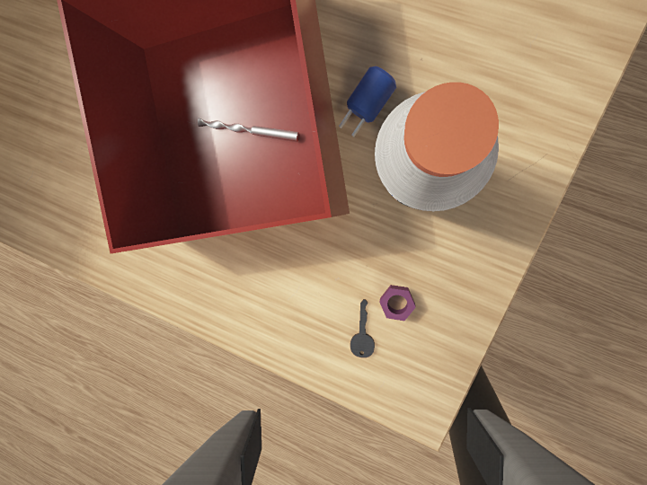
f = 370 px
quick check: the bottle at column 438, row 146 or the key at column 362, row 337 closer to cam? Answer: The nearer one is the bottle.
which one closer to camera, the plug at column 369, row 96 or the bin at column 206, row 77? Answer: The plug is closer.
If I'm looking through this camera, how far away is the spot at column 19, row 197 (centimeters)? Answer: Somewhere near 38.2 cm.
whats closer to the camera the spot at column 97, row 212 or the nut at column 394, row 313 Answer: Should be the nut at column 394, row 313.
